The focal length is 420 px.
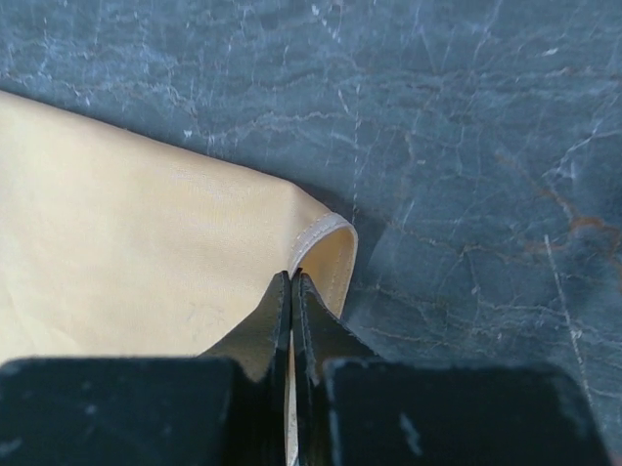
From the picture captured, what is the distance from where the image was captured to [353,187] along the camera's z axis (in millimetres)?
175

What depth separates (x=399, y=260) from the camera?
0.170 metres

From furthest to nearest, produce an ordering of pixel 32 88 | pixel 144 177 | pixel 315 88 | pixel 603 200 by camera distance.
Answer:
1. pixel 32 88
2. pixel 144 177
3. pixel 315 88
4. pixel 603 200

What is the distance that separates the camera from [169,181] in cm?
19.6

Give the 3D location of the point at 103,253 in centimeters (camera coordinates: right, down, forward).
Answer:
(-10.5, 1.0, 21.0)

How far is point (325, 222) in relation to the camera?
157 mm

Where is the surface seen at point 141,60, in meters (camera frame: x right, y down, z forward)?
(-0.084, -0.085, 0.204)

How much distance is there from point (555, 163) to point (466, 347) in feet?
0.245

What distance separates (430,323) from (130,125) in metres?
0.168

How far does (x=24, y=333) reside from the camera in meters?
0.229

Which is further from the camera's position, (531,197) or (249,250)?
(249,250)

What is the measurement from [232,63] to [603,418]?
202 millimetres

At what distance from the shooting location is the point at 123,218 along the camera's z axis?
0.674 feet

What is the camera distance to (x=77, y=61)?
21.6 cm

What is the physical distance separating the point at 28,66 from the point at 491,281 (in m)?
0.257

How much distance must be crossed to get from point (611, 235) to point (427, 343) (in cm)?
7.4

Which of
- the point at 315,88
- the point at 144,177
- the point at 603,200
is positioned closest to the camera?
the point at 603,200

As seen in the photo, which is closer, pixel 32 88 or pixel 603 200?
pixel 603 200

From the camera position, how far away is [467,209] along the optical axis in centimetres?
16.2

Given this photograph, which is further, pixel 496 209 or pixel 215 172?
pixel 215 172

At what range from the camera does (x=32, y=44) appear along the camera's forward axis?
225 mm

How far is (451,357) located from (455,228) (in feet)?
0.164

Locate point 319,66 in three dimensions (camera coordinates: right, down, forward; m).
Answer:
(0.003, -0.070, 0.178)
